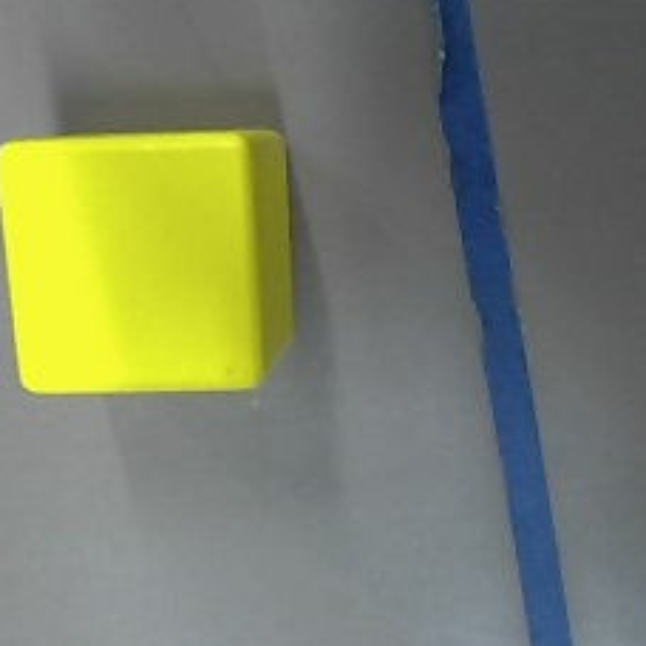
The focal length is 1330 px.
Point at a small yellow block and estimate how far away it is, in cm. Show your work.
Position in the image: (145, 242)
Opposite edges: (141, 133), (151, 388)
Size in pixels = √((151 - 141)² + (388 - 133)²) = 255 px
Real size ≈ 4.9 cm
Depth = focal length × real size / size in pixels = 1330 × 4.9 / 255 = 25.6 cm
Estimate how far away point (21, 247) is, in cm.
25.7
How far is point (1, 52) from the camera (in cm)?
29.9
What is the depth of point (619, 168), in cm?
29.9
